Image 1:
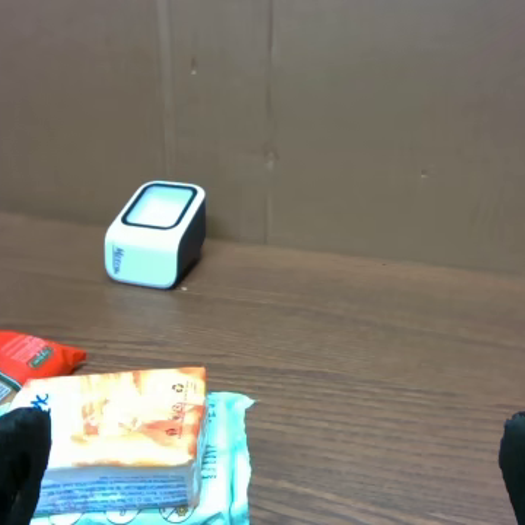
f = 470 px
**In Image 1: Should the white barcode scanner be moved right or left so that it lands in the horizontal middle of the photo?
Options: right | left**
right

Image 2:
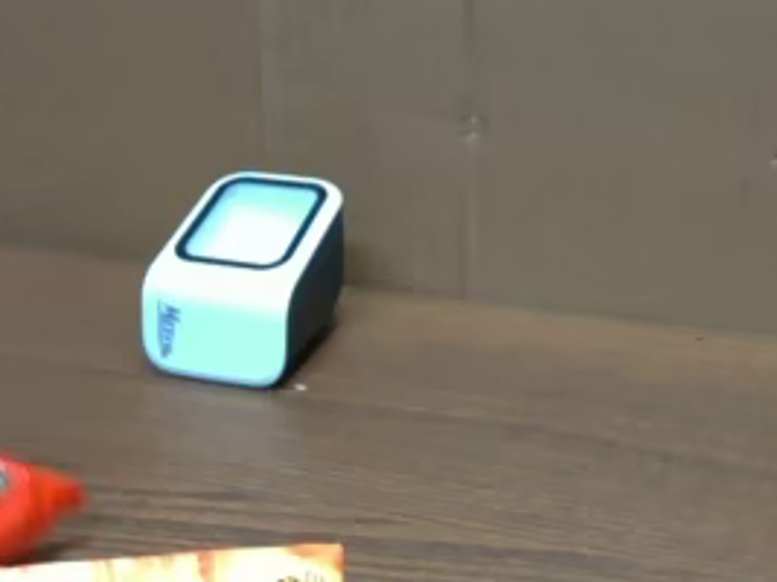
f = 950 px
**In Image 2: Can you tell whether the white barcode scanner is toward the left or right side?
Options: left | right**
left

